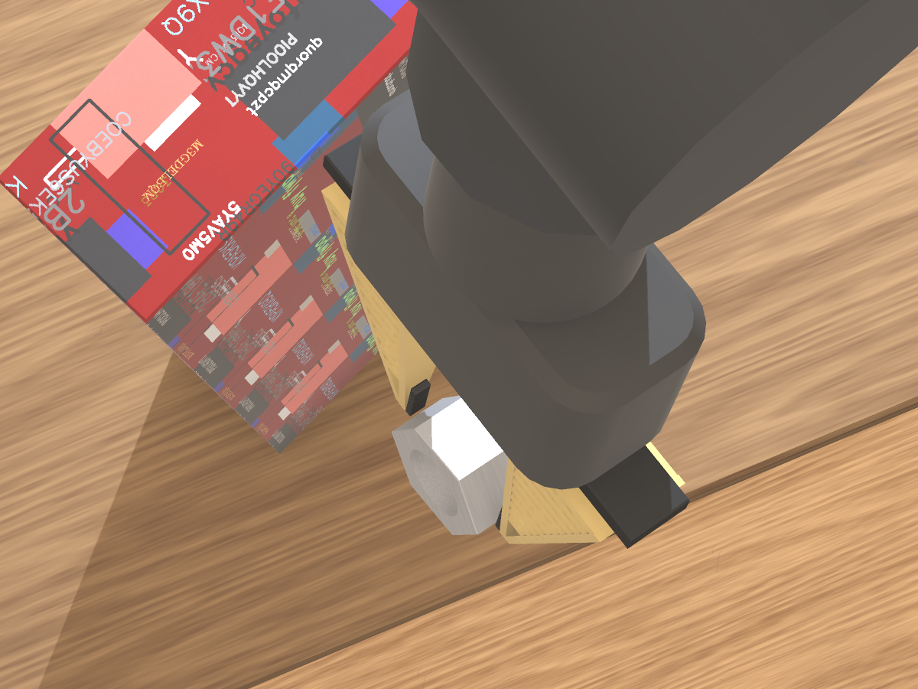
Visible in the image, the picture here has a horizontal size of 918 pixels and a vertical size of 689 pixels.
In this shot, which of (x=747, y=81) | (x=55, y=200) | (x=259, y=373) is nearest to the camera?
(x=747, y=81)

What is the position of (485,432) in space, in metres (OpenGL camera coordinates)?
(0.007, -0.022, -0.710)

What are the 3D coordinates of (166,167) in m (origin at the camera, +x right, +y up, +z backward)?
(-0.079, 0.048, -0.754)

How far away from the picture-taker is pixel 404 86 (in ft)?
2.560

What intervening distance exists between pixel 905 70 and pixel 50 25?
0.336m

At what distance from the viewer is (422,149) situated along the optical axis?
602 mm

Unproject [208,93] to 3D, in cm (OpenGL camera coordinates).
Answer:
(-6.8, 6.8, -75.6)

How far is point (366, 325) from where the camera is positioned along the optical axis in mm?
1009

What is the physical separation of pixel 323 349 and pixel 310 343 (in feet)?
0.090

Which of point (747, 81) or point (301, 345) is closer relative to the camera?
point (747, 81)

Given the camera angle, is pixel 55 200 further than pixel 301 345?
No

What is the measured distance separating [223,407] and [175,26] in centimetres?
32.9

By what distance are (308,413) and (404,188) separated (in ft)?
1.497

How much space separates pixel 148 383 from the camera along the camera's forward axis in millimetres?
1072

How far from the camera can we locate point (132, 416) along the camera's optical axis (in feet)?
3.512

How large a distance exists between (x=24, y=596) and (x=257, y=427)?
13.8 centimetres

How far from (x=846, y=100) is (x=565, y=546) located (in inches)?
22.24

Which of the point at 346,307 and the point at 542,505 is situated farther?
the point at 346,307

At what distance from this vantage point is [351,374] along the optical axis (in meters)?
1.060

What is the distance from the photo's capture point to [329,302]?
92.3 cm

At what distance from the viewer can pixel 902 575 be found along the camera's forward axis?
6.377 ft

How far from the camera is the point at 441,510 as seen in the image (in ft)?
2.384

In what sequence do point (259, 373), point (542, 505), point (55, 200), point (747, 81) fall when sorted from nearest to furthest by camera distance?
point (747, 81)
point (542, 505)
point (55, 200)
point (259, 373)
